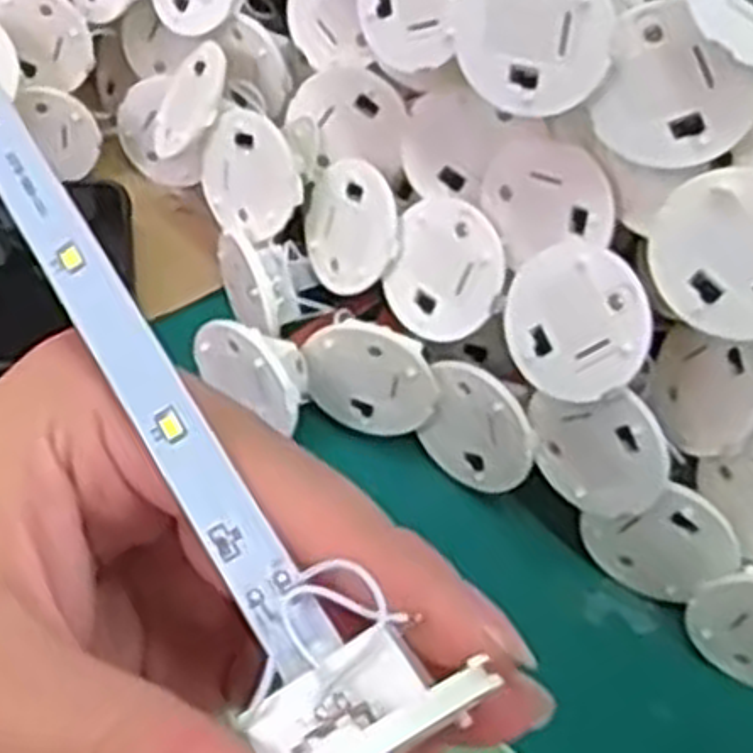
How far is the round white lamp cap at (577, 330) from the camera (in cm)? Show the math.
Edges: (577, 238), (578, 404)
Actual span ≈ 4.1 cm
Span in the image = √((578 − 577)² + (404 − 238)²) = 166 px
Focal length ≈ 1190 px
Distance from the camera = focal length × actual span / span in the image = 1190 × 4.1 / 166 = 29.4 cm
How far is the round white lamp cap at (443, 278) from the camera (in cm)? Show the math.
Edges: (443, 196), (443, 344)
Actual span ≈ 4.1 cm
Span in the image = 344 − 196 = 148 px
Distance from the camera = focal length × actual span / span in the image = 1190 × 4.1 / 148 = 33.0 cm
